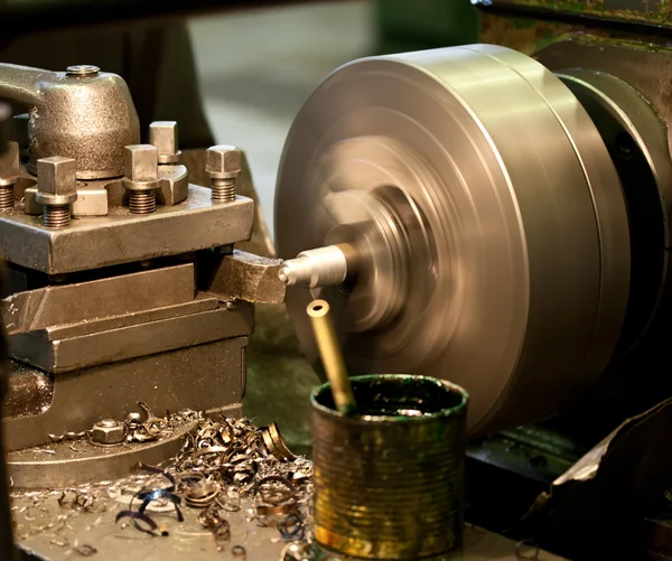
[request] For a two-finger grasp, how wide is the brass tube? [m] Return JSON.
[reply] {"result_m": 0.010}
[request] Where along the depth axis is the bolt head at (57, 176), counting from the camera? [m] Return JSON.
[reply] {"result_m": 0.935}
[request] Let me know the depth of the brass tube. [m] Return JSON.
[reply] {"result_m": 0.847}
